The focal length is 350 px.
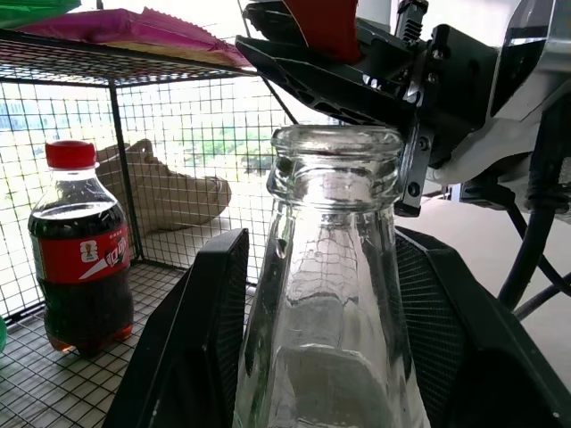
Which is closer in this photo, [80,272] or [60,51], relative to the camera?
[60,51]

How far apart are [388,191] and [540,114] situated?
3.10 inches

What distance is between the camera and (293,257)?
79 mm

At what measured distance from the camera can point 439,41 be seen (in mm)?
128

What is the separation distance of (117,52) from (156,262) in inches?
10.56

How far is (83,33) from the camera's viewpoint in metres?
0.15

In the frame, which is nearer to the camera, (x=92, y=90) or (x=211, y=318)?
(x=211, y=318)

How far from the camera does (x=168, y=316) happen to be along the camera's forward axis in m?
0.07

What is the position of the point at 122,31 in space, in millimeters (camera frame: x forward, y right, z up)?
(154, -72, 82)

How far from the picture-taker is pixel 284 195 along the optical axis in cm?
8.1

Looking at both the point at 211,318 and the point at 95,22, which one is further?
the point at 95,22

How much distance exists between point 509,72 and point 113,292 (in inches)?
10.35

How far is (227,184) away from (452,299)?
54.5cm

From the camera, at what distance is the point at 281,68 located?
0.12 meters

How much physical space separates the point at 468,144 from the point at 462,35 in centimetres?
4.1

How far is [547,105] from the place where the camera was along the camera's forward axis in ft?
0.37

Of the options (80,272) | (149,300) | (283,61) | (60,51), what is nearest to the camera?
(283,61)

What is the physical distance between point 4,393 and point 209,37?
25.5 cm

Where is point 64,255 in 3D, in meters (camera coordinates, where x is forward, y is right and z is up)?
(0.224, -0.142, -0.027)

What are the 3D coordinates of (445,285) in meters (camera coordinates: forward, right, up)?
(0.068, 0.031, -0.014)

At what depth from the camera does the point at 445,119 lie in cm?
13.2

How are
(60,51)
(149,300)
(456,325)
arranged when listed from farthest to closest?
(149,300) > (60,51) > (456,325)

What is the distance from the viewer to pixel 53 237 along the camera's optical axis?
22.1 cm
